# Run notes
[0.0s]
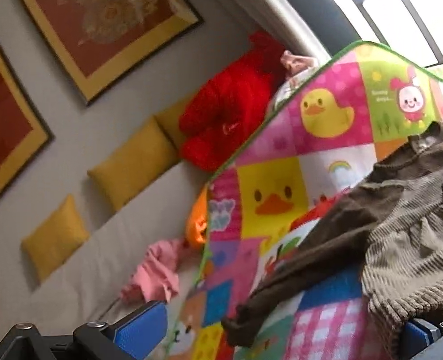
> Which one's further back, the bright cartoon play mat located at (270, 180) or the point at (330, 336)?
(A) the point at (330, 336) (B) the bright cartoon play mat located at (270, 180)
B
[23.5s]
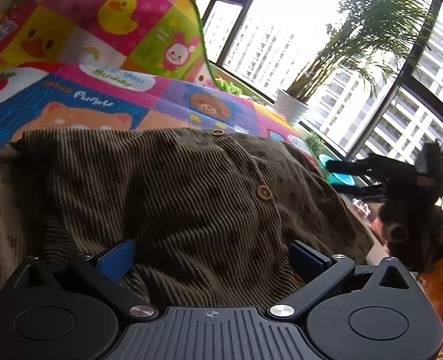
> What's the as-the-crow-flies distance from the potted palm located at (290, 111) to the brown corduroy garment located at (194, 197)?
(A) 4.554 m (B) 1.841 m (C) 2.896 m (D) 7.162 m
B
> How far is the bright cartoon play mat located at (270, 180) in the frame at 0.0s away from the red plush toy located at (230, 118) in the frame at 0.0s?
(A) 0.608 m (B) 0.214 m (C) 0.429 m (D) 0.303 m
C
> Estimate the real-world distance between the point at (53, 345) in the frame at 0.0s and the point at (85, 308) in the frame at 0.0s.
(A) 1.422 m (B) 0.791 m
A
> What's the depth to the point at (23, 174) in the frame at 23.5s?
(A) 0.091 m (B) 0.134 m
B
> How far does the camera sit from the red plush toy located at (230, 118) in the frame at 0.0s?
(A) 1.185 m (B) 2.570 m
A
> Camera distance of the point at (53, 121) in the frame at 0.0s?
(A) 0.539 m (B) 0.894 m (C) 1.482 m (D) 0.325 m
C
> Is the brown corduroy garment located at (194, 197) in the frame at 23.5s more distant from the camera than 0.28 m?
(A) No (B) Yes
A
